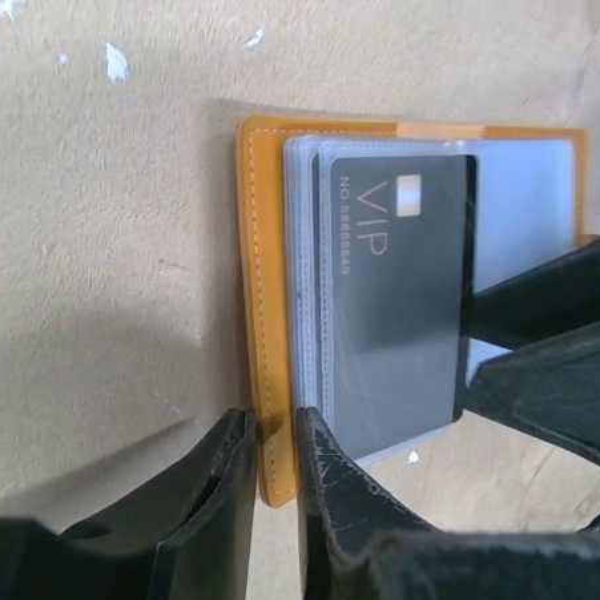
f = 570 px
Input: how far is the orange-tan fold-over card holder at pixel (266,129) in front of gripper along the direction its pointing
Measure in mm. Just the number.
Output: 48
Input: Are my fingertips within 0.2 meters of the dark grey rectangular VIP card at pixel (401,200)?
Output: Yes
